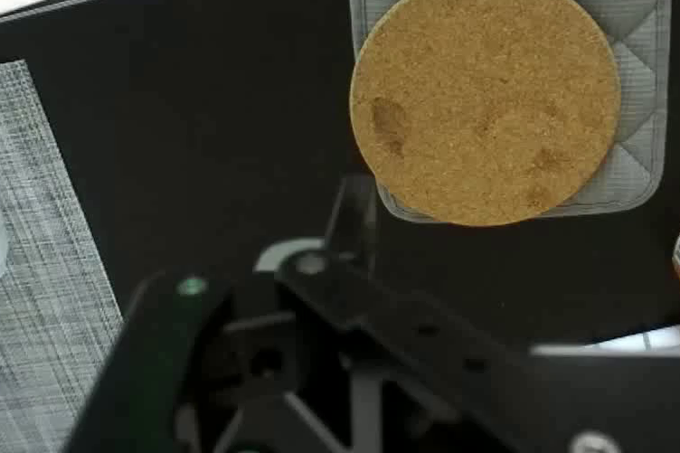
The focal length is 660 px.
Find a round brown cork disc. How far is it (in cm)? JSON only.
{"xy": [485, 85], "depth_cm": 44.2}
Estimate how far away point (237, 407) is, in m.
0.11
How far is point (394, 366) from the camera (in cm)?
8.8
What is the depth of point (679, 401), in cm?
8.6
